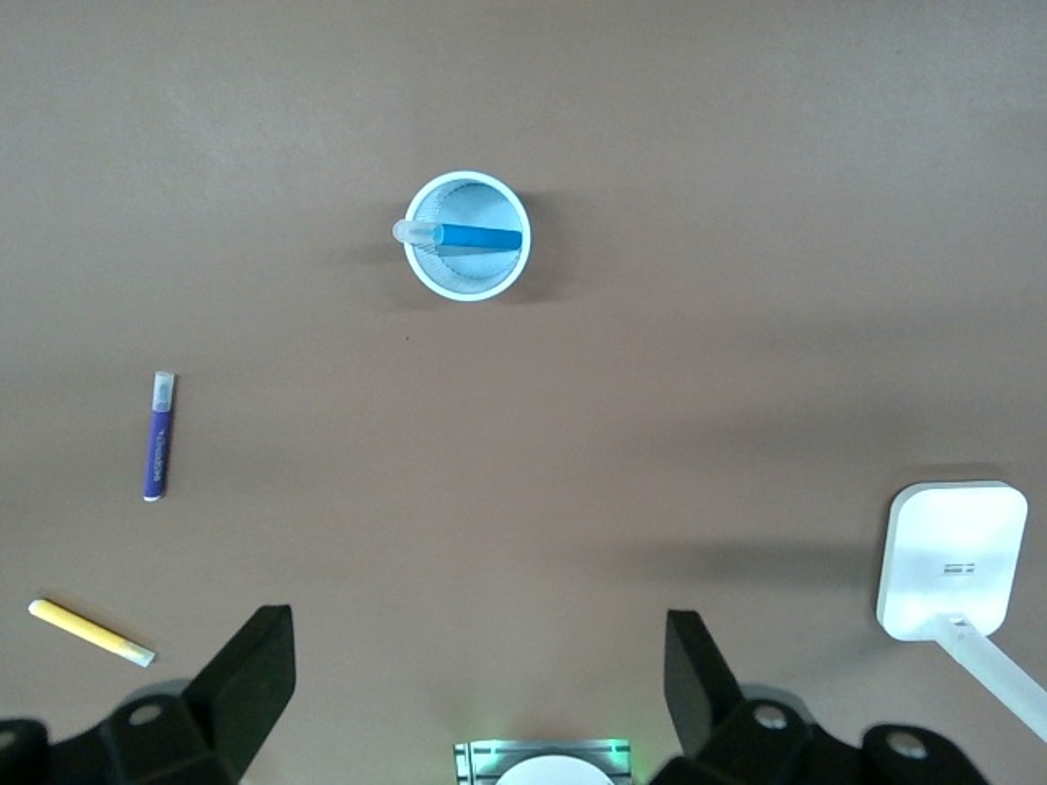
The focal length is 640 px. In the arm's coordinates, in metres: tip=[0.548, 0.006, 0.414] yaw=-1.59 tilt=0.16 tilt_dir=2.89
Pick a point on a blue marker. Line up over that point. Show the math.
Blue marker: at (478, 241)
Spot straight below the gripper: (526, 338)
Error right in the image: about -0.035 m
Error up in the image: about 0.086 m
Image right, in the arm's axes = (cos(yaw), sin(yaw)) = (cos(-1.59), sin(-1.59)) = (-0.019, -1.000)
Image up, in the arm's axes = (-sin(yaw), cos(yaw)) = (1.000, -0.019)
Move = error right * image right + error up * image up = -0.035 * (-0.019, -1.000) + 0.086 * (1.000, -0.019) = (0.087, 0.033) m
Target = tip + move = (0.548, 0.006) + (0.087, 0.033) = (0.635, 0.039) m
Distance to move = sqrt(0.087^2 + 0.033^2) = 0.093 m
Lined up already (within 0.02 m)? 0.093 >= 0.02, so no
